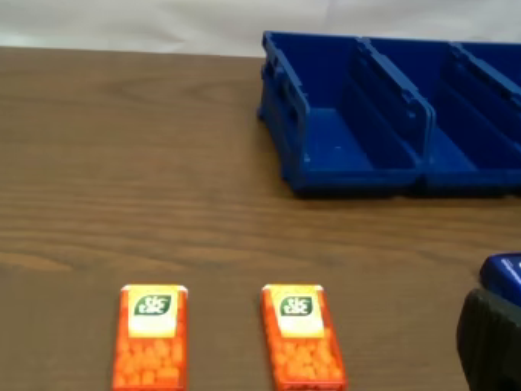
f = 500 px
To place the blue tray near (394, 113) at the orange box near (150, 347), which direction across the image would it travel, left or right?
left
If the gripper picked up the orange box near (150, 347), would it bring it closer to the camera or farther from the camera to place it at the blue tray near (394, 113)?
farther
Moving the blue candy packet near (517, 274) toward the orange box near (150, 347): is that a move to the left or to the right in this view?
left
